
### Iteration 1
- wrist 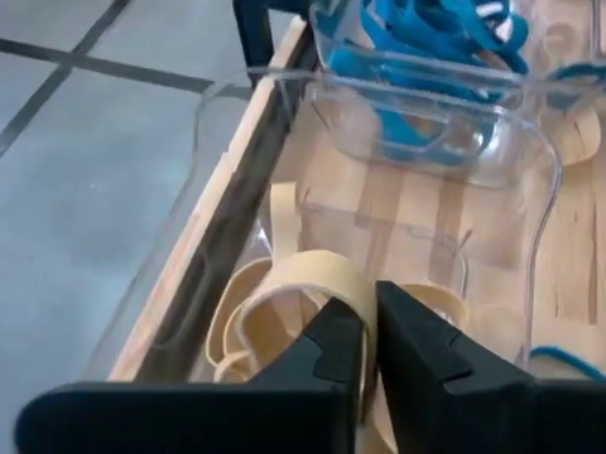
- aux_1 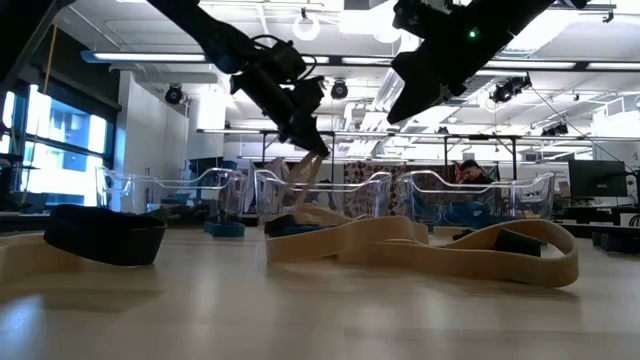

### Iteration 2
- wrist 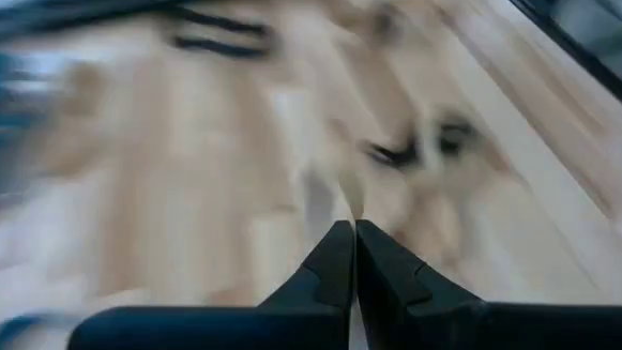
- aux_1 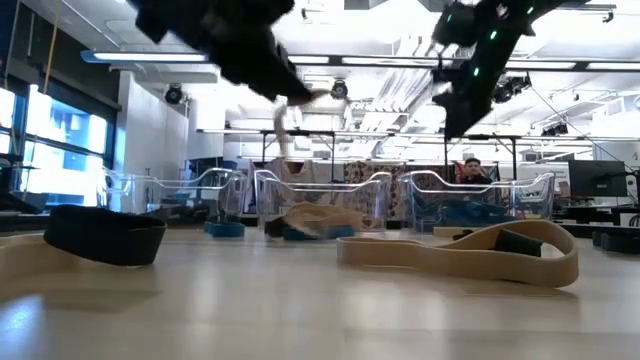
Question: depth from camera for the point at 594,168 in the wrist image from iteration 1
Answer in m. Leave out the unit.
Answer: 0.28


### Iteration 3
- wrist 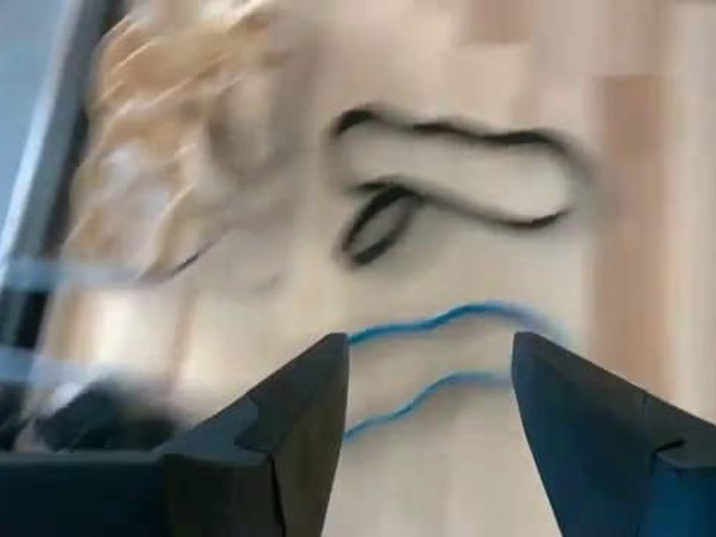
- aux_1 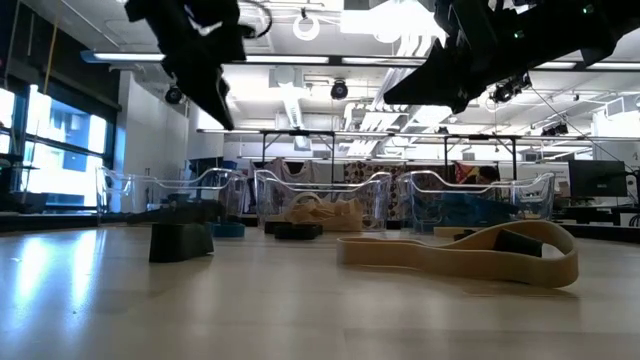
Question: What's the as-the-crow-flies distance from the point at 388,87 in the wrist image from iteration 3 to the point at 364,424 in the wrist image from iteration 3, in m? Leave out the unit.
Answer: 0.20

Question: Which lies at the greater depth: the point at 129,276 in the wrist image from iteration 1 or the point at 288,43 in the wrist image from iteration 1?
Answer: point at 129,276 in the wrist image from iteration 1

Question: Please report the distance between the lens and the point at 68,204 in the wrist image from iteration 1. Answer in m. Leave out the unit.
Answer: 1.39

